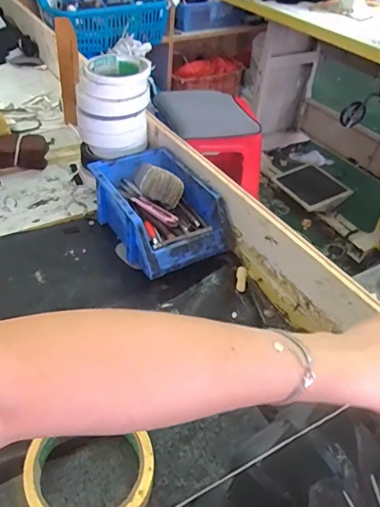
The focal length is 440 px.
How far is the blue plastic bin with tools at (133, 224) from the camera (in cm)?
56.9
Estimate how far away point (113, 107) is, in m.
0.593
